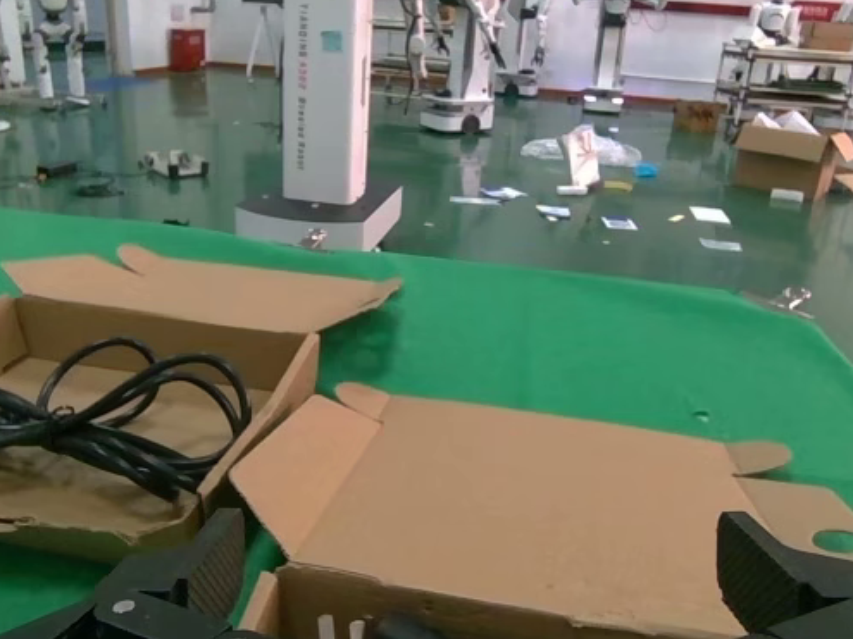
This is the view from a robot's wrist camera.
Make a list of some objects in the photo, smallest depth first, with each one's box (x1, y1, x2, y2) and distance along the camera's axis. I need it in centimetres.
- white paper sheet: [689, 207, 731, 226], 374.5 cm
- clear plastic bag: [520, 134, 643, 167], 470.1 cm
- red box: [169, 28, 205, 72], 684.3 cm

